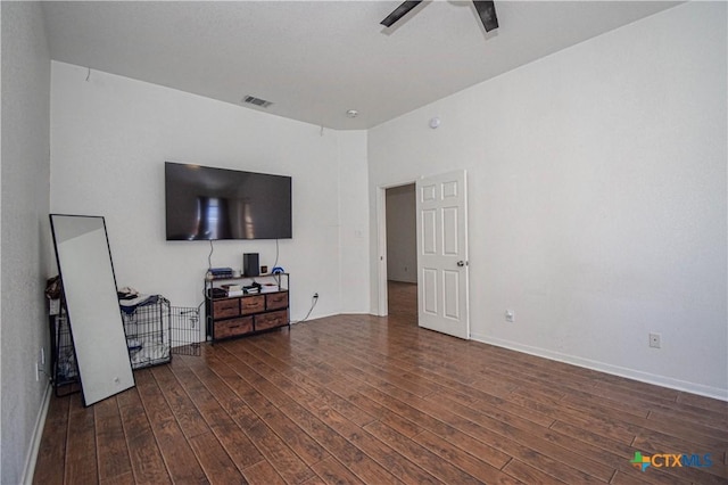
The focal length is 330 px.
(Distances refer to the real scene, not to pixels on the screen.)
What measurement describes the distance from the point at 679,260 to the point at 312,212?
163 inches

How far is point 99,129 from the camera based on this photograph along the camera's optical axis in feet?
11.1

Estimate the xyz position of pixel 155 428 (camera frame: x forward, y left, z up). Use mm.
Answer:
(2160, 1361, -1213)

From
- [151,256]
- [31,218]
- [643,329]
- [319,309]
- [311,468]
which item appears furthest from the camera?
[319,309]

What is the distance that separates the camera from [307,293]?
497 centimetres

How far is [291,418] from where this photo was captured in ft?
7.39

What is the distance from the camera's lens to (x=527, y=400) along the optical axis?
2467mm

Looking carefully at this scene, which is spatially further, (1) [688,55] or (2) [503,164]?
(2) [503,164]

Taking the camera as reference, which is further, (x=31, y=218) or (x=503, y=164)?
(x=503, y=164)

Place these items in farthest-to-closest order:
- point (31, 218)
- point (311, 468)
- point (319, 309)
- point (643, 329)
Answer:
point (319, 309) > point (643, 329) > point (31, 218) > point (311, 468)

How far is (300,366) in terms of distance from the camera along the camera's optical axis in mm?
3182

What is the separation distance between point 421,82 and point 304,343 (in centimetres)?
329

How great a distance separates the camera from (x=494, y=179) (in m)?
3.74

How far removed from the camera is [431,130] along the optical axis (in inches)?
173

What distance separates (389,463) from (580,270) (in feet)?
8.14

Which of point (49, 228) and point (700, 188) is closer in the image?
point (700, 188)

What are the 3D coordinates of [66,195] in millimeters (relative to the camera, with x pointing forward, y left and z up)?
(3215, 2887, 458)

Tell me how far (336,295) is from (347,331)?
1045 mm

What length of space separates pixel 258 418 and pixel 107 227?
261 centimetres

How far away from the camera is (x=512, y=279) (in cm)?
360

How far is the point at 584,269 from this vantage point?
3.08 metres

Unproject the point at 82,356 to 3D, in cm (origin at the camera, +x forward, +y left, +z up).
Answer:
(251, 214, -87)

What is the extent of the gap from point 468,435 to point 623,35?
135 inches
